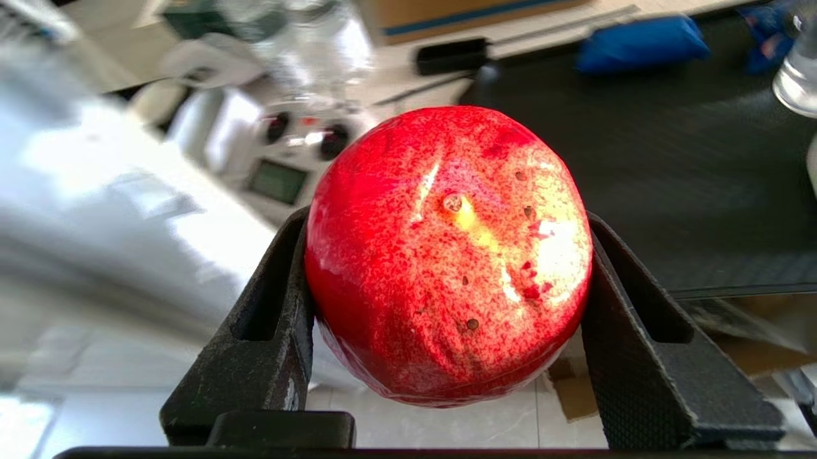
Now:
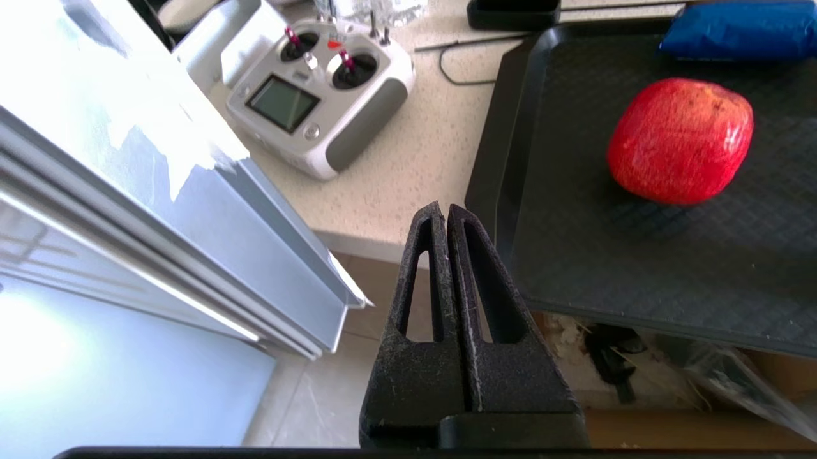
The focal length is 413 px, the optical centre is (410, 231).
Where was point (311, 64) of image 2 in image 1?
[293, 142]
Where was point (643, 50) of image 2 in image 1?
[565, 70]
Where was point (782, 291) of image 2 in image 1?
[709, 248]
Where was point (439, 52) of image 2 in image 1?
[395, 103]
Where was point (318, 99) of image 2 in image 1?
[306, 172]
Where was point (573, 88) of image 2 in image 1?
[517, 115]
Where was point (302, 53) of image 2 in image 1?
[282, 133]
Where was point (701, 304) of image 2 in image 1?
[655, 272]
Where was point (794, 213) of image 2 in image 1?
[706, 184]
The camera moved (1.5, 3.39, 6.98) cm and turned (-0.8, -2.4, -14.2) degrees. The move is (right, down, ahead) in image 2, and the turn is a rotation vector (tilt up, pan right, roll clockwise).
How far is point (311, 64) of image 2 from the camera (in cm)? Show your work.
In image 1: (293, 142)
Lens distortion: small
Without the rotation = (293, 142) rotated by (0.8, 2.4, 14.2) degrees = (337, 113)
Shift in y = 113 - 64 = 49 px
Pixels from centre = 113 - 231 = -118 px
Depth = (focal length · move down - pixels from centre · move ahead) / shift = (413 · 3.39 - (-118) · 6.98) / 49 = (1400.07 - (-823.64)) / 49 = 2223.71 / 49 = 45.4 cm
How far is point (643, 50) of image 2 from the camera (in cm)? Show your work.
In image 1: (565, 70)
Lens distortion: small
Without the rotation = (565, 70) rotated by (0.8, 2.4, 14.2) degrees = (622, 107)
Shift in y = 107 - 50 = 57 px
Pixels from centre = 107 - 231 = -124 px
Depth = (focal length · move down - pixels from centre · move ahead) / shift = (413 · 3.39 - (-124) · 6.98) / 57 = (1400.07 - (-865.52)) / 57 = 2265.59 / 57 = 39.7 cm
